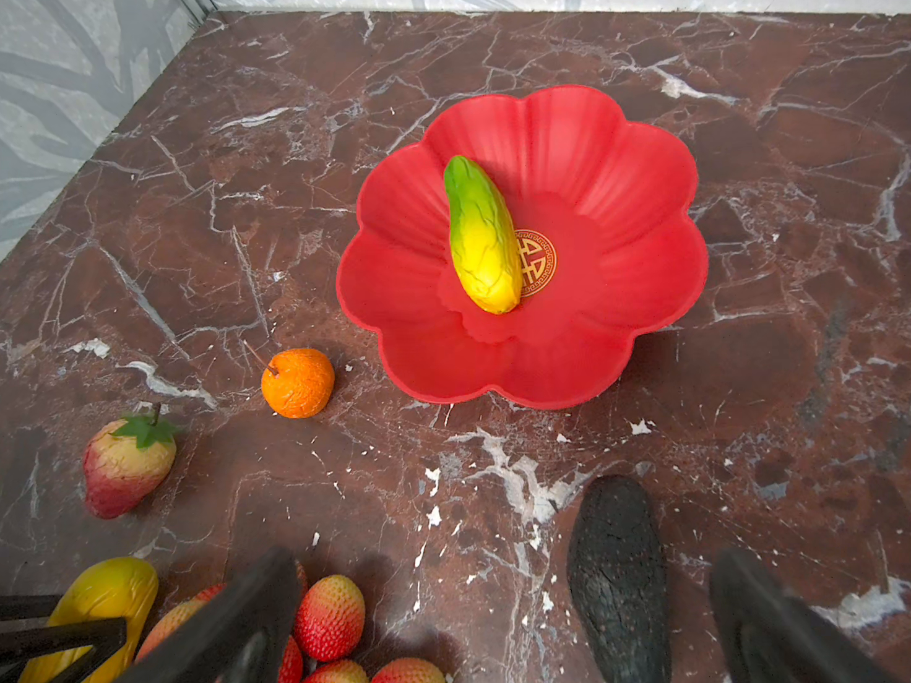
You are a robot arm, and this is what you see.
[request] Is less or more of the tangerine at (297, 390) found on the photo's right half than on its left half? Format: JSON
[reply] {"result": "less"}
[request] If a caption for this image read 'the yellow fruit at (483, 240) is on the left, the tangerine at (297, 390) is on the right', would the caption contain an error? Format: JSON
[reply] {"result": "yes"}
